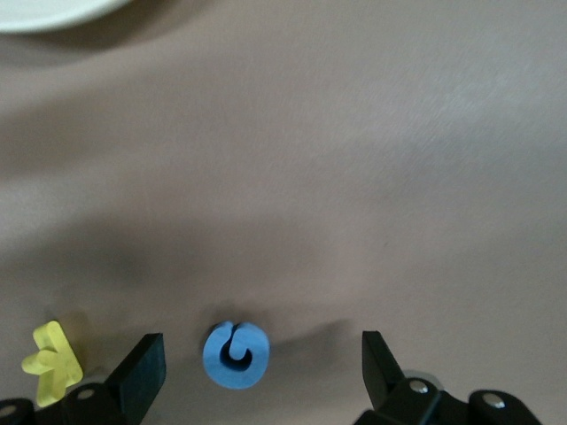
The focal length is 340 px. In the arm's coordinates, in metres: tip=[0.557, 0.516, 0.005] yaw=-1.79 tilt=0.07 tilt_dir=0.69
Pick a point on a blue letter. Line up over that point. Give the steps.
Blue letter: at (236, 355)
Spot straight below the gripper: (263, 338)
Gap right in the image ≈ -0.013 m
Gap up in the image ≈ -0.007 m
Image right, in the arm's axes = (cos(yaw), sin(yaw)) = (cos(-1.79), sin(-1.79)) = (-0.217, -0.976)
Image up, in the arm's axes = (-sin(yaw), cos(yaw)) = (0.976, -0.217)
Move = gap right * image right + gap up * image up = -0.013 * (-0.217, -0.976) + (-0.007) * (0.976, -0.217) = (-0.004, 0.014) m
New position = tip + move = (0.557, 0.516) + (-0.004, 0.014) = (0.553, 0.530) m
Distance to move = sqrt((-0.004)^2 + 0.014^2) = 0.015 m
Lined up before moving (within 0.02 m)? 0.015 < 0.02, so yes
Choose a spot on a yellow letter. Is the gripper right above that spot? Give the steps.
Yellow letter: at (55, 362)
Spot straight below the gripper: (263, 338)
Gap right in the image ≈ -0.098 m
Gap up in the image ≈ -0.009 m
Image right, in the arm's axes = (cos(yaw), sin(yaw)) = (cos(-1.79), sin(-1.79)) = (-0.217, -0.976)
Image up, in the arm's axes = (-sin(yaw), cos(yaw)) = (0.976, -0.217)
Move = gap right * image right + gap up * image up = -0.098 * (-0.217, -0.976) + (-0.009) * (0.976, -0.217) = (0.012, 0.098) m
New position = tip + move = (0.557, 0.516) + (0.012, 0.098) = (0.569, 0.614) m
Distance to move = sqrt(0.012^2 + 0.098^2) = 0.099 m
Lined up (within 0.02 m)? 0.099 >= 0.02, so no
